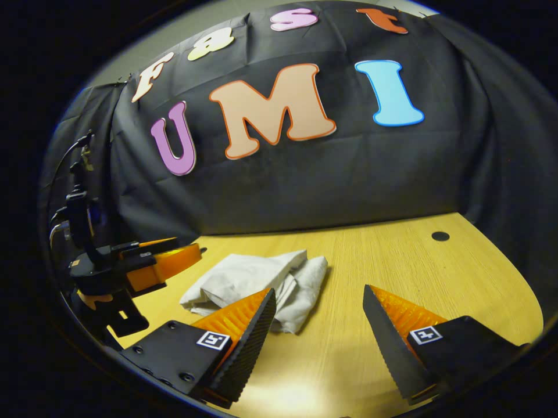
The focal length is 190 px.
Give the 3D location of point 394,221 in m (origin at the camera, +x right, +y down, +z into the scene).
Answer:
(0.375, 0.046, 0.523)

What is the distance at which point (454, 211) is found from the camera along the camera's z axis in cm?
42.6

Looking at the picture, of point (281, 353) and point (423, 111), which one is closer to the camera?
point (281, 353)

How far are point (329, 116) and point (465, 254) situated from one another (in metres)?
0.563

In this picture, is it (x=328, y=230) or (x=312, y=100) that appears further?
(x=328, y=230)

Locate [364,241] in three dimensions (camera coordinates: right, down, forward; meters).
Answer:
(0.241, 0.107, 0.480)

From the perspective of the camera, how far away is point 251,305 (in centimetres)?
11.6

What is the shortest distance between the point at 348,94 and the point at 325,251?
528 mm

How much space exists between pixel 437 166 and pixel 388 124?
215mm

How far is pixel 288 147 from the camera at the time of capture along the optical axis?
54.0 centimetres

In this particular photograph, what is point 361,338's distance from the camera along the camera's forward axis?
8.31 inches

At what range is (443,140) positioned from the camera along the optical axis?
0.360 m

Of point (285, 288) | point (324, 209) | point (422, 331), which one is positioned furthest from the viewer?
point (324, 209)

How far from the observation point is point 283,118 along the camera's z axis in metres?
0.501

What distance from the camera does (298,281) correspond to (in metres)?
0.340

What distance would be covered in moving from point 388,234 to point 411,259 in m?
0.142

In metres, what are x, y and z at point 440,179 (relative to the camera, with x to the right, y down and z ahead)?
(0.494, -0.112, 0.412)

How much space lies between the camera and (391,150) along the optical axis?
0.443m

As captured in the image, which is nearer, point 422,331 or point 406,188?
point 422,331

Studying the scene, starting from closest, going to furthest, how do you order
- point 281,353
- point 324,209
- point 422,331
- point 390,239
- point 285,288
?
1. point 422,331
2. point 281,353
3. point 285,288
4. point 390,239
5. point 324,209

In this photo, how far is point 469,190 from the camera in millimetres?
376

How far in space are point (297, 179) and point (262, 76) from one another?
40.9 cm

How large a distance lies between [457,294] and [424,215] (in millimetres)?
369
